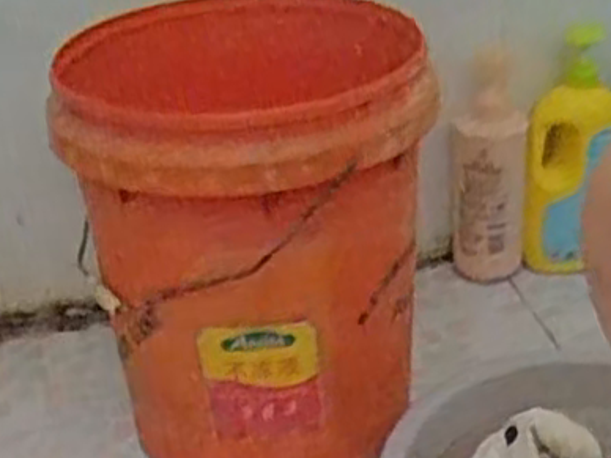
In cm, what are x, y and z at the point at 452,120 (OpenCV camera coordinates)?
(15.4, -11.4, 110.8)

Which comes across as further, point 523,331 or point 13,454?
point 523,331

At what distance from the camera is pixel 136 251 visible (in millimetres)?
811

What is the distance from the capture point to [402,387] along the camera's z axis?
3.096ft

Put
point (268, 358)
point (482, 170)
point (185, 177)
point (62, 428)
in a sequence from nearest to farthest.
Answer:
point (185, 177) < point (268, 358) < point (62, 428) < point (482, 170)

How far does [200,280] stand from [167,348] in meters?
0.099

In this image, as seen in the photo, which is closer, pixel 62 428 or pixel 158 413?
pixel 158 413

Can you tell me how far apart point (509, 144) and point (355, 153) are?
17.36 inches

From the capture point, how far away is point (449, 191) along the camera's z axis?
1.168 meters

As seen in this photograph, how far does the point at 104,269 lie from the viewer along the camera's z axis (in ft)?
2.843

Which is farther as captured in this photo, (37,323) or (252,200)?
(37,323)

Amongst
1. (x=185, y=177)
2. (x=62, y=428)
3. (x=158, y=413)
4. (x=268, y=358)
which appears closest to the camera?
(x=185, y=177)

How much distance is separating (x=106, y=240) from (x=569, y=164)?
58.3 centimetres

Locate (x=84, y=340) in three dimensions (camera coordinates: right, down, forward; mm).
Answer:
(-247, 125, 1189)

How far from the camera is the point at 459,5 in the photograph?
0.986m

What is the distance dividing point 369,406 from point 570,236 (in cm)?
40.5

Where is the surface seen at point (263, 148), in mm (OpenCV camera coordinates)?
(-28, -55, 725)

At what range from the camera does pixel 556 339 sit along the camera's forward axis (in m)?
1.132

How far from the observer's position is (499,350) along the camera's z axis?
45.04 inches

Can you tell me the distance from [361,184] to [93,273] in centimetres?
24.9

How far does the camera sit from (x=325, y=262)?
812 millimetres

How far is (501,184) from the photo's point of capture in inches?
46.70

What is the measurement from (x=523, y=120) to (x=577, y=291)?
0.201 metres
